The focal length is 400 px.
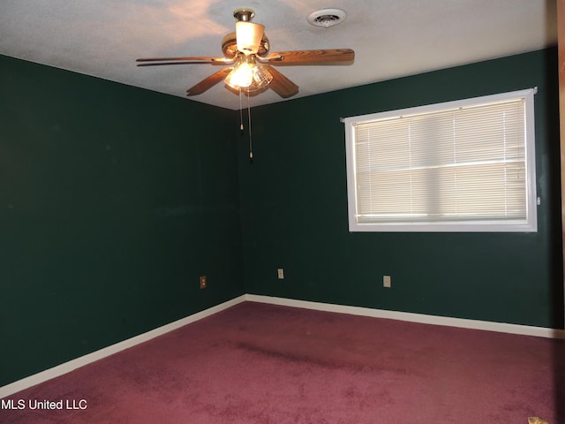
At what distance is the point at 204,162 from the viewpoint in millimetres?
4383

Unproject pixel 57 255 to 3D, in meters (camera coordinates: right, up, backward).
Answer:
(-1.70, -0.33, -3.04)

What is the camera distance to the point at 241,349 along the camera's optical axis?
11.1 ft

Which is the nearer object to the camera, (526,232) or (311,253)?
(526,232)

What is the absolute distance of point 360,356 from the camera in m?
3.12

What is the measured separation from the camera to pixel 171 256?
3.97m

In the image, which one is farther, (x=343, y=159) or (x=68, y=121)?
(x=343, y=159)

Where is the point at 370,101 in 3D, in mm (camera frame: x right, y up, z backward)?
(872, 1100, -4000)

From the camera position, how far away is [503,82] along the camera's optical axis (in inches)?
132

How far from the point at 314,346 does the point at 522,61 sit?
289cm

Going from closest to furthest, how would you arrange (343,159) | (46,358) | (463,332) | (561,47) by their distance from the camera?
(561,47) → (46,358) → (463,332) → (343,159)

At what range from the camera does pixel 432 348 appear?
321 cm

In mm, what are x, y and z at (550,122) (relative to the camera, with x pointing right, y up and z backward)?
(2122, 710, -3189)

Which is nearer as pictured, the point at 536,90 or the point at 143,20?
the point at 143,20

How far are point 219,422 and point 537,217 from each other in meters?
2.86

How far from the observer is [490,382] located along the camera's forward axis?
2.63m

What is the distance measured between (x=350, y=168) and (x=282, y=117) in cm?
100

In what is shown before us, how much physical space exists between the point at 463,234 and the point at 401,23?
6.43 ft

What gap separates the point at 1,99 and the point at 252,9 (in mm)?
1870

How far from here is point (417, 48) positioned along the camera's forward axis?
3.01m

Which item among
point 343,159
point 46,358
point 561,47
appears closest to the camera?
point 561,47

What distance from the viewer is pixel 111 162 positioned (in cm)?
345

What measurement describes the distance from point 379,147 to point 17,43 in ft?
10.00
